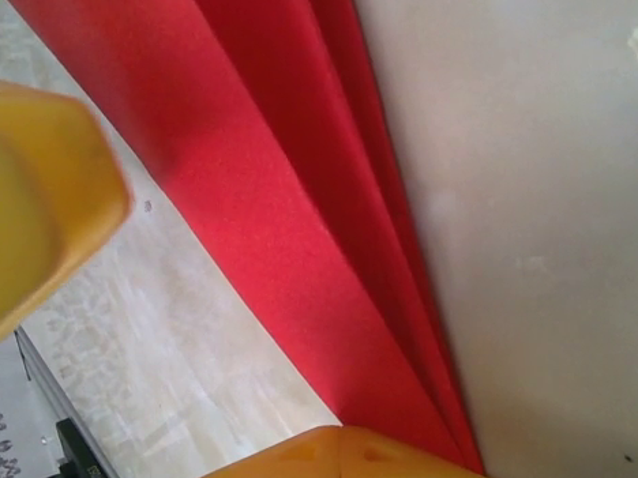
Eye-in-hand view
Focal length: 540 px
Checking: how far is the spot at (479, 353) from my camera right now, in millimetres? Maybe 67 mm.
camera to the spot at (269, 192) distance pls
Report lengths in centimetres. 8 cm.
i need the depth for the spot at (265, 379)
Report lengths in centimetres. Maybe 12 cm.
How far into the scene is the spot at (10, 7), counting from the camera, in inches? It's 9 in away.
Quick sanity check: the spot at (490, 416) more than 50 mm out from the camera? yes
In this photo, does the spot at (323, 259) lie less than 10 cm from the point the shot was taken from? yes
